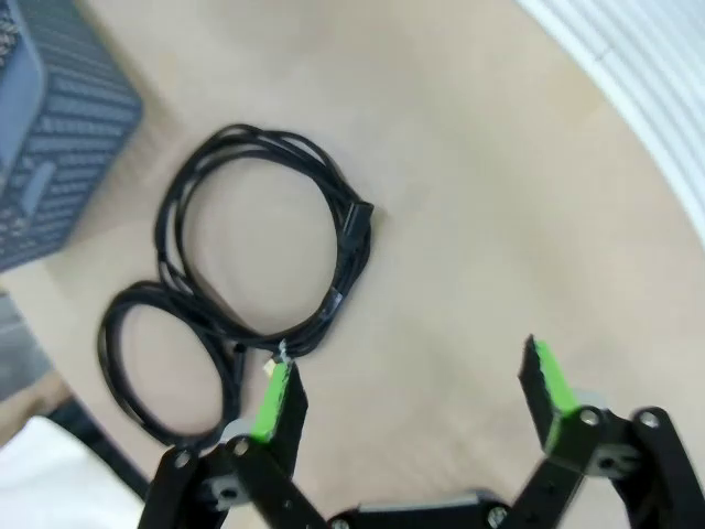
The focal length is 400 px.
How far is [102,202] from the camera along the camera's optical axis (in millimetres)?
328

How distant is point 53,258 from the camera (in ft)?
1.16

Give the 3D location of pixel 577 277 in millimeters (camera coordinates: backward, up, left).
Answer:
(-268, -5, -168)

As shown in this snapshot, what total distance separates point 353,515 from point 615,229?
11.07 inches

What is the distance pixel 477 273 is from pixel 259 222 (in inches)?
6.65

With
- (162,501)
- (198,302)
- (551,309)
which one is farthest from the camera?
(198,302)

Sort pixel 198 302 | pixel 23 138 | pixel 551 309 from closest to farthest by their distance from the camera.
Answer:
pixel 23 138 → pixel 551 309 → pixel 198 302

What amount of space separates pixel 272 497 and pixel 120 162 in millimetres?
343

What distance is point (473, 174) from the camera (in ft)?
0.88

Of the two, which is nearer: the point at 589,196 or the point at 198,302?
the point at 589,196

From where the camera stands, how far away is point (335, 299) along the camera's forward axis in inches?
11.33

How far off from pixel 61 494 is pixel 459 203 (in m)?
0.52

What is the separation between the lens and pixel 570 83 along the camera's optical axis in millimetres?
242

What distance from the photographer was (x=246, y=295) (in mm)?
316

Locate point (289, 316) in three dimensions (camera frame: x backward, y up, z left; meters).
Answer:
(-0.313, -0.037, 0.051)

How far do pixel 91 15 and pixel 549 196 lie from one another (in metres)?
0.47

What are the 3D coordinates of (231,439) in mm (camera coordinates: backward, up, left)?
(-105, -49, 35)

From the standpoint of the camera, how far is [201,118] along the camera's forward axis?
295 mm

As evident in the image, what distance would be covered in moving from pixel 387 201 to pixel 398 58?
106mm

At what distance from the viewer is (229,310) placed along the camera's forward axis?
1.053 feet

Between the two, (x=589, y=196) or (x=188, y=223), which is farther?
(x=188, y=223)

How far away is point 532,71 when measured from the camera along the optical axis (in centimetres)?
24.6

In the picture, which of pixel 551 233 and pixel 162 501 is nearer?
pixel 162 501
